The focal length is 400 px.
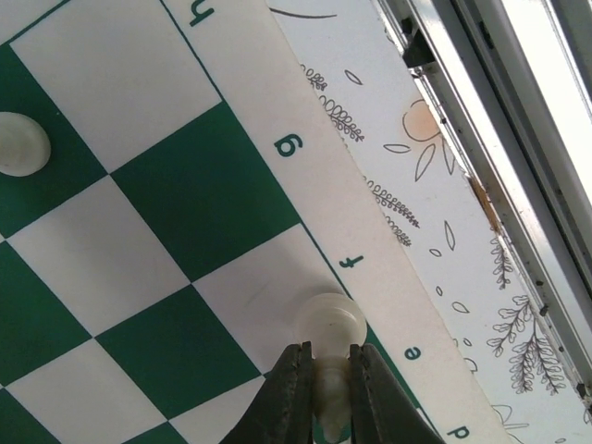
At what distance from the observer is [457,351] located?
121mm

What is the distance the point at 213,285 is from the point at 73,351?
2.01 inches

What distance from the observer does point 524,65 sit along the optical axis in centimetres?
9.5

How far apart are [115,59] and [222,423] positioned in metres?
0.113

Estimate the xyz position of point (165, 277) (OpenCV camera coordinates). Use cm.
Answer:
(-3.8, 1.6, 11.8)

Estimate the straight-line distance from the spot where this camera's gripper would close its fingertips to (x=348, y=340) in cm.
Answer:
1.7

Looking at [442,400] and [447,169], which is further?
[442,400]

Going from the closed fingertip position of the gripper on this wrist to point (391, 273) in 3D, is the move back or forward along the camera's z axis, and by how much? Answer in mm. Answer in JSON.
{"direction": "forward", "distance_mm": 19}

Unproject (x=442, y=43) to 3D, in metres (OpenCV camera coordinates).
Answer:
(0.041, -0.049, 0.107)

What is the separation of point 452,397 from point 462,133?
84mm

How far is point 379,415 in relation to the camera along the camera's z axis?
2.32 inches

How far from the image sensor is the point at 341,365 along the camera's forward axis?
0.088 m

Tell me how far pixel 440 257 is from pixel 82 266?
10.3cm

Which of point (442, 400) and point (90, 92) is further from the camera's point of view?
point (442, 400)

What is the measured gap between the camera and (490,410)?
0.419ft

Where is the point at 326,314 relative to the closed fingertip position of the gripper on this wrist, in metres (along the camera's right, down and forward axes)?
(0.000, -0.008, 0.017)

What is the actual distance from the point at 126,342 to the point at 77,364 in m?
0.019

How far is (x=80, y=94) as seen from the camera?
104 mm

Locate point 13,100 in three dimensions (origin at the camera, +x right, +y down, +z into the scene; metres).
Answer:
(-0.071, -0.031, 0.105)

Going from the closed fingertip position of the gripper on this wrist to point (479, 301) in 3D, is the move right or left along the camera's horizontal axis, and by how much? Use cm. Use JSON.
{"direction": "right", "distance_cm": 4.7}

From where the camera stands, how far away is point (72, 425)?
138mm

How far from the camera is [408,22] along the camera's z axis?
10.9 cm

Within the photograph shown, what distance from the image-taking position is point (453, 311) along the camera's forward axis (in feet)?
0.388

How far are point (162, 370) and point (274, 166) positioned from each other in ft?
0.245

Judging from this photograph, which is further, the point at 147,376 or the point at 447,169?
the point at 147,376
